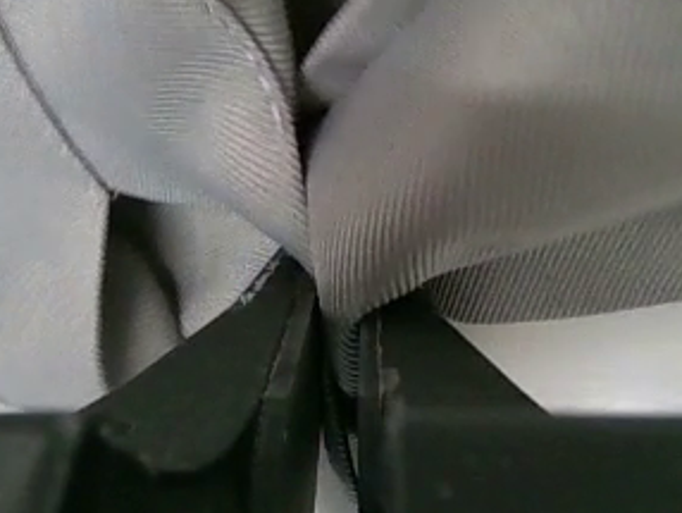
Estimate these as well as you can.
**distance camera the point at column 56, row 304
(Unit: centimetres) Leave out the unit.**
20.1

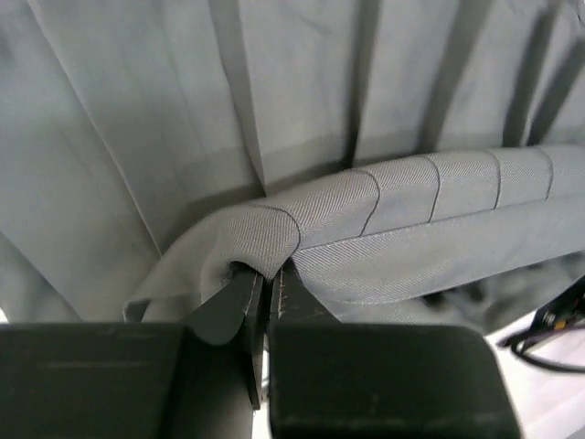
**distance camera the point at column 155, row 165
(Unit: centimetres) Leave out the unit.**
17.6

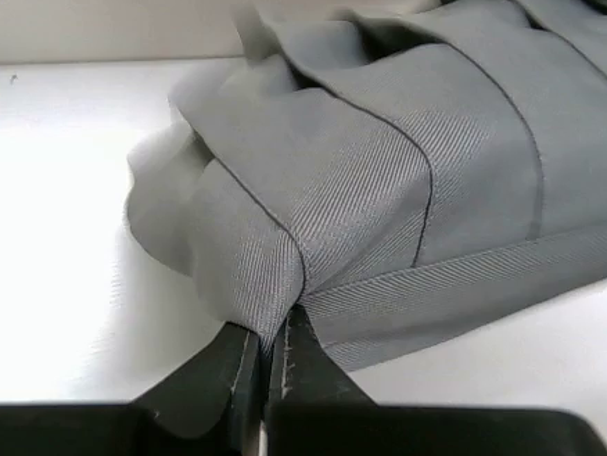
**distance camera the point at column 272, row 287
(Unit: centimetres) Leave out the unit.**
12.4

